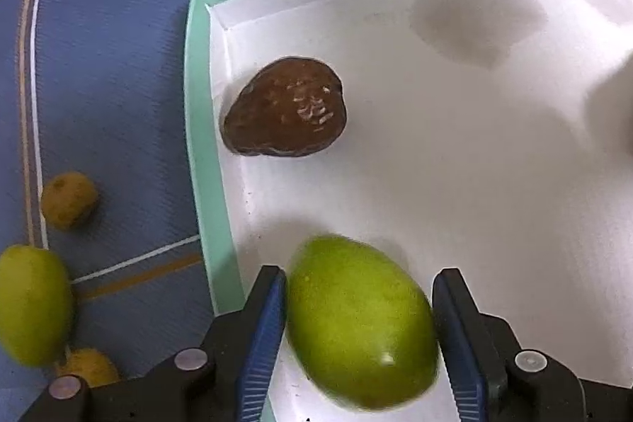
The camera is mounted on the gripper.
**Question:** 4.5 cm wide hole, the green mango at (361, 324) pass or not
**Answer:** Yes.

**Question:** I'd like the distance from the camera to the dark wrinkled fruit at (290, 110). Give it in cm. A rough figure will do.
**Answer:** Approx. 14 cm.

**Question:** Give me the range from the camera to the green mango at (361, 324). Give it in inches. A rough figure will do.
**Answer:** Approx. 4 in.

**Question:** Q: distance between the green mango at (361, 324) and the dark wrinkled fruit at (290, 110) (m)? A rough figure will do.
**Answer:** Approx. 0.07 m.

